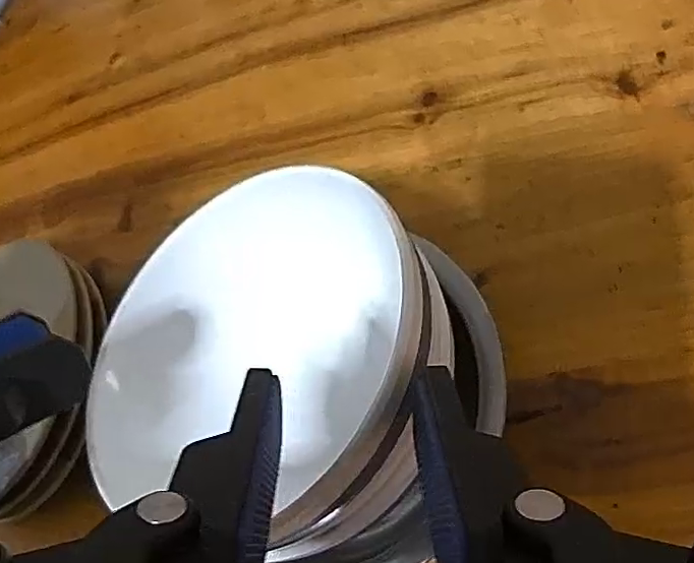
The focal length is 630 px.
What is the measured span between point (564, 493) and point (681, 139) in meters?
0.139

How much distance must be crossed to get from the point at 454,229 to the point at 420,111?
0.067 metres

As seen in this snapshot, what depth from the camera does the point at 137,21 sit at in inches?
17.10

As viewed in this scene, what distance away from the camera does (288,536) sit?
0.449 feet

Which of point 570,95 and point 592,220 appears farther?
point 570,95

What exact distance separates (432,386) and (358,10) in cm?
27.2

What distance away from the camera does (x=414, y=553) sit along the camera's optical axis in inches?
6.07

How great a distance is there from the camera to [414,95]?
28.0cm

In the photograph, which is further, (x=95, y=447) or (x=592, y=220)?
(x=592, y=220)

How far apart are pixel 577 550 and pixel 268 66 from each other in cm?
31.5

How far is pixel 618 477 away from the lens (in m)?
0.175

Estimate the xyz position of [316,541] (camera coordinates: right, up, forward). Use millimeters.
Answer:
(-7, -64, 144)

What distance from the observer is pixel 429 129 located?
10.53 inches

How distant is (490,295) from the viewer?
0.726ft

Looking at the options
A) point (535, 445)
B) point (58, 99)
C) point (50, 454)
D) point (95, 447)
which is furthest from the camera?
point (58, 99)

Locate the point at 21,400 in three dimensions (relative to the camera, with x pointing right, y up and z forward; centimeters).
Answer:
(-7.9, -3.1, 13.6)

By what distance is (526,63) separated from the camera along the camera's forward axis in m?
0.261
